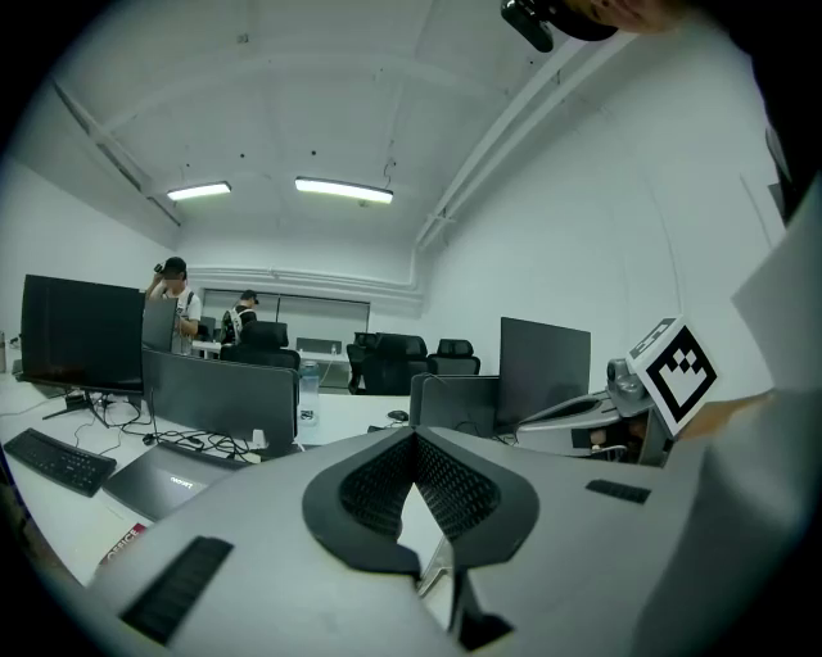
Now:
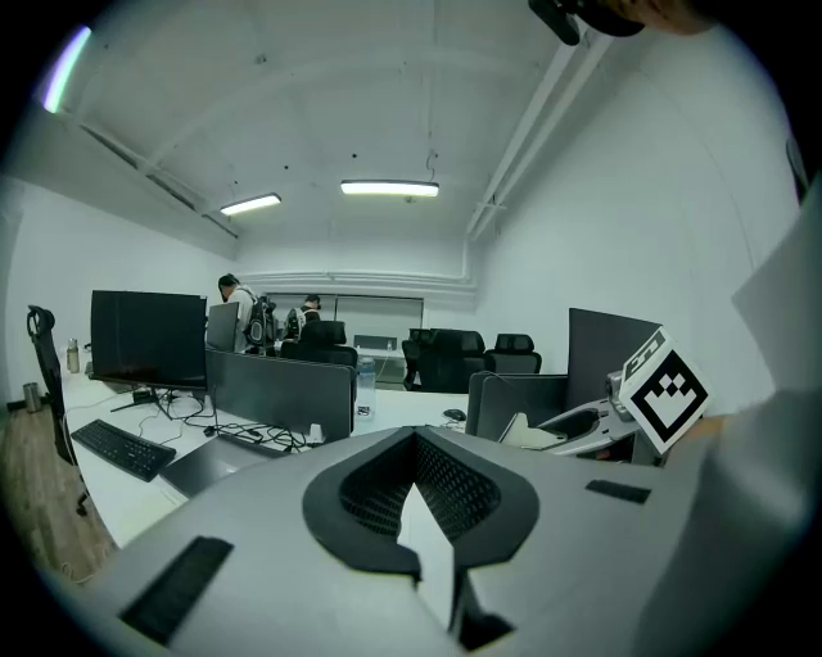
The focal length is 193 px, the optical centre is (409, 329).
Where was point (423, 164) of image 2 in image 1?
[380, 171]
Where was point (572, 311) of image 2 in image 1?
[503, 319]
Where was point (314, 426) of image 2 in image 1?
[256, 432]
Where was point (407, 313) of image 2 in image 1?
[352, 317]
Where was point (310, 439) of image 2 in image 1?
[253, 445]
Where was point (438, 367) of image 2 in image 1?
[383, 371]
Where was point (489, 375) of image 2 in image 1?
[429, 376]
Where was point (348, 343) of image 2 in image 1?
[290, 346]
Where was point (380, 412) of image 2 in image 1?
[325, 416]
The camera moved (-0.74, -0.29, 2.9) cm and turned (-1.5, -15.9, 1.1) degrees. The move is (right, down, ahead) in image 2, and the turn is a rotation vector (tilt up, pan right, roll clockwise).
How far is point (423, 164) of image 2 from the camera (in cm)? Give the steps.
Same point in image 1: (380, 171)
Lens distortion: too large to triangulate
Estimated depth ≈ 218.3 cm
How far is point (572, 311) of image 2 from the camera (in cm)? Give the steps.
Same point in image 1: (503, 319)
Lens distortion: too large to triangulate
Estimated depth ≈ 43.7 cm
